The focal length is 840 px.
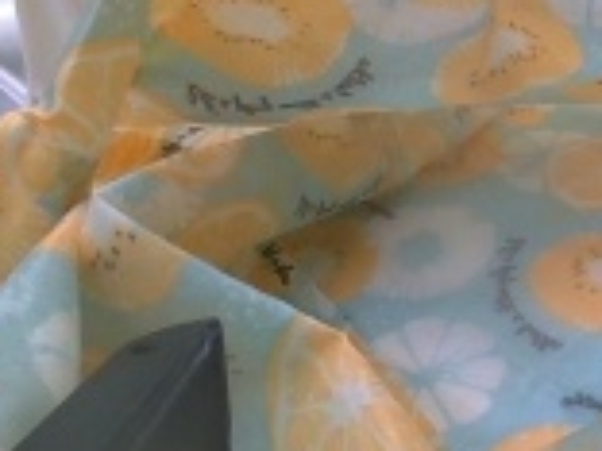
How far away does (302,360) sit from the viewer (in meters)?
0.190

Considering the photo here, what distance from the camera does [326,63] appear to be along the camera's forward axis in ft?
0.786

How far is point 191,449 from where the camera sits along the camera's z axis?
91 millimetres

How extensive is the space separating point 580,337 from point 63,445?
0.171 m

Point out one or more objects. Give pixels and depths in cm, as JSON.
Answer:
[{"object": "orange-print cloth bag", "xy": [565, 240], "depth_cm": 24.7}]

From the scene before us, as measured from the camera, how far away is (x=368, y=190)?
27.3 cm

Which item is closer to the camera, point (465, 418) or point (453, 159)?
point (465, 418)

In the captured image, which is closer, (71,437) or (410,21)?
(71,437)

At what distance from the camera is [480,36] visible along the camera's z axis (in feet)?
0.764

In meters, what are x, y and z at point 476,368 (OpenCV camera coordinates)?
(0.047, 0.038, 0.219)

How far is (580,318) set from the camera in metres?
0.223

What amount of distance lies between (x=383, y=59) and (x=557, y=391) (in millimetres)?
103

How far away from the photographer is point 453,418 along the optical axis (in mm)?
207

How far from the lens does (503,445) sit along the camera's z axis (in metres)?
0.196

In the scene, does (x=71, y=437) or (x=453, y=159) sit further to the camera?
(x=453, y=159)

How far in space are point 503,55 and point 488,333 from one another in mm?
79

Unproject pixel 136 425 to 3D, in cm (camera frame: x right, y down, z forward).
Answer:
(-1.5, 1.9, 8.0)

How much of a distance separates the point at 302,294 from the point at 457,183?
0.216 feet
